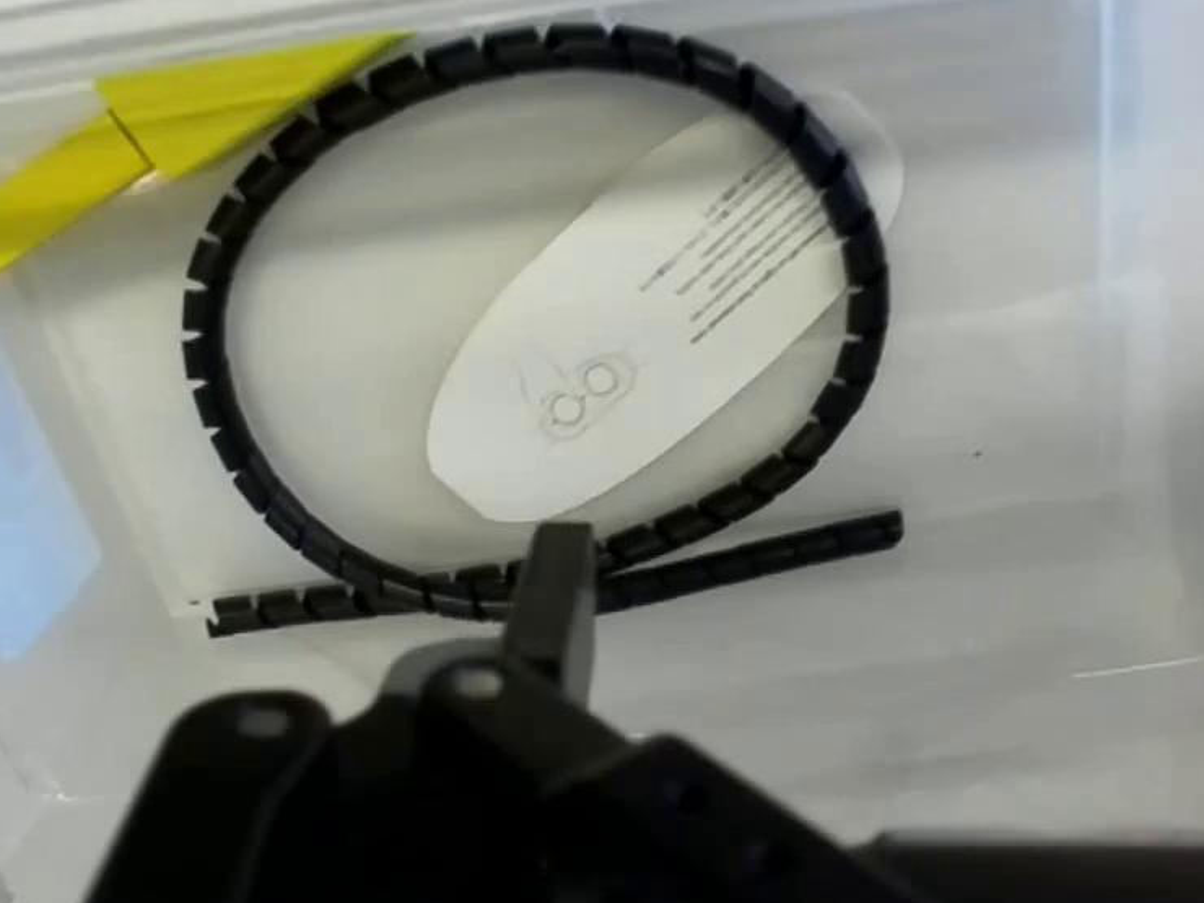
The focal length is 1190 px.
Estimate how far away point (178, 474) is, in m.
0.330
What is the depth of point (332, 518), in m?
0.335
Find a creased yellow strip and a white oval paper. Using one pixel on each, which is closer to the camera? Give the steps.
Creased yellow strip: pixel (230, 103), depth ≈ 25.3 cm
White oval paper: pixel (627, 329), depth ≈ 30.8 cm
Depths: 25.3 < 30.8
Answer: creased yellow strip
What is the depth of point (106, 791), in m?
0.318
